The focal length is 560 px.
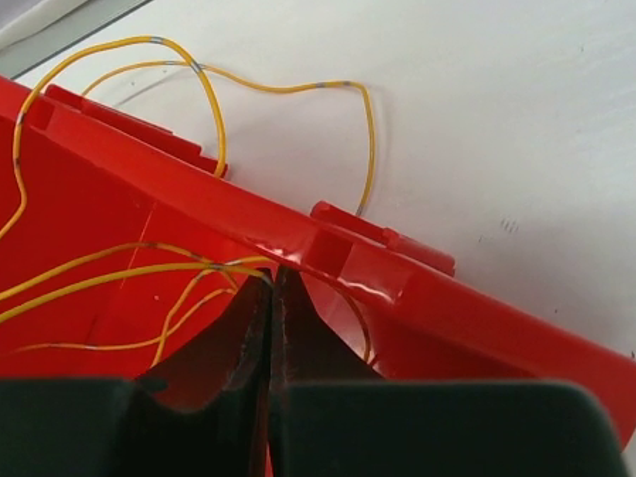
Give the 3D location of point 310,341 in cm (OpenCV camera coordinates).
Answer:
(-0.1, 1.7, 9.3)

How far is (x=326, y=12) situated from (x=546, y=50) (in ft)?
0.25

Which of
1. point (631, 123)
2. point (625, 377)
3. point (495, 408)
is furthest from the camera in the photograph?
point (631, 123)

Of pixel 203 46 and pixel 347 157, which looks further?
pixel 203 46

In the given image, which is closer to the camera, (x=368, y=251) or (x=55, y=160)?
(x=368, y=251)

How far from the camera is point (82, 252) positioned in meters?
0.19

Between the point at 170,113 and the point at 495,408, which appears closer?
the point at 495,408

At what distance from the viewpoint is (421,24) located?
18.1 centimetres

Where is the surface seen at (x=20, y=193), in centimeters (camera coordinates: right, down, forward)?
(-9.1, -1.4, 16.7)

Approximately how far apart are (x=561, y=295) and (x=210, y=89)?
0.477 ft

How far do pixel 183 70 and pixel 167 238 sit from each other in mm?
71

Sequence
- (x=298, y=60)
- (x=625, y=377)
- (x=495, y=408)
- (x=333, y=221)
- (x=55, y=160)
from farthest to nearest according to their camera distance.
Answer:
1. (x=298, y=60)
2. (x=55, y=160)
3. (x=333, y=221)
4. (x=625, y=377)
5. (x=495, y=408)

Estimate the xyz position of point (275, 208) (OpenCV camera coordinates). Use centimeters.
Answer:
(-0.8, -0.6, 10.5)

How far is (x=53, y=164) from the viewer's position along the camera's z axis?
171 millimetres

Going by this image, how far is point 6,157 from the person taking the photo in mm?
159

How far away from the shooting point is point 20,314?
18.6 cm

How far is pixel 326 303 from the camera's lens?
17.8cm

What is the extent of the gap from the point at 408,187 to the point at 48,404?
0.15 meters

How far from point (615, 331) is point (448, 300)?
0.248ft

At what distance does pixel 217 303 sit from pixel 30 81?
0.17 meters

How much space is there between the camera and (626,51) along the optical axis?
0.15m

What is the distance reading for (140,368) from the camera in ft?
0.69

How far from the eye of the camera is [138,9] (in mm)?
247
